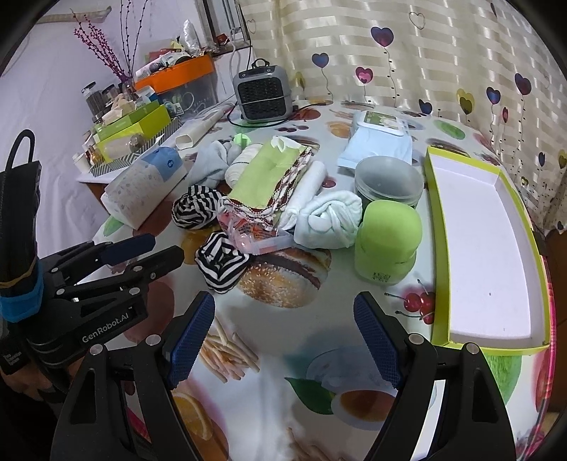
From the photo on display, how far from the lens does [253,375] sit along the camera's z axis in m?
0.148

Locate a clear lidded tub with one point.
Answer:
(387, 180)

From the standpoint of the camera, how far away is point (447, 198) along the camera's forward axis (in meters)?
0.225

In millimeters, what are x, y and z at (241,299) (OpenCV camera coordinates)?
(-37, 57, 194)

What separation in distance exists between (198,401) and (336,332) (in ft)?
0.433

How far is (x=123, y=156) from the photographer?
0.464 metres

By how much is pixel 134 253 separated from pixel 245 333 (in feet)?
0.413

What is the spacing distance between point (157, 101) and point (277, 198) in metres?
0.663

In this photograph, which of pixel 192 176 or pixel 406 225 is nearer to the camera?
pixel 406 225

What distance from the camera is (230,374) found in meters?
0.150

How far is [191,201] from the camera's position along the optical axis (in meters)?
0.249

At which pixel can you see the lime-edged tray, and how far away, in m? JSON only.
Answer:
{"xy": [437, 248], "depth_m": 0.180}

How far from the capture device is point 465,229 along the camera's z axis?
0.191 meters

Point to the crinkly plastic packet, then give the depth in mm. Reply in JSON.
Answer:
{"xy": [255, 232], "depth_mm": 197}

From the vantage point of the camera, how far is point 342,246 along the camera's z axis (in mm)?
195

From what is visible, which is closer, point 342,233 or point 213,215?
point 342,233

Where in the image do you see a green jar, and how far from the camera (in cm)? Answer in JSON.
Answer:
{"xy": [387, 241], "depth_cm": 13.9}

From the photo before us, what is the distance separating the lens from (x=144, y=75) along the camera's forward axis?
0.481 metres

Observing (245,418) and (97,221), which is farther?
(97,221)

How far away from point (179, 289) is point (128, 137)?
507 millimetres

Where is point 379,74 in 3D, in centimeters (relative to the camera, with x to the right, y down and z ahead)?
(26.8, -44.9, 42.8)
